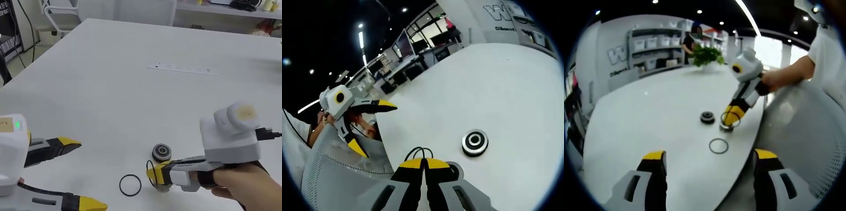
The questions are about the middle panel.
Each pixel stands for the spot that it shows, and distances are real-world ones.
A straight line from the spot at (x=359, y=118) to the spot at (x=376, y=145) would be 3.7 inches long.
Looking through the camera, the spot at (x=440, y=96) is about 11.0 inches away.
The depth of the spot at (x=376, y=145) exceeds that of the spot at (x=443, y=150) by 3.4 inches.
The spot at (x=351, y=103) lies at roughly 7.2 inches from the camera.
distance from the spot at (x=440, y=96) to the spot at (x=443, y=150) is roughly 6.7 inches
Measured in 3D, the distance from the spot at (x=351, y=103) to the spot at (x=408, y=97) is 9.5 inches.
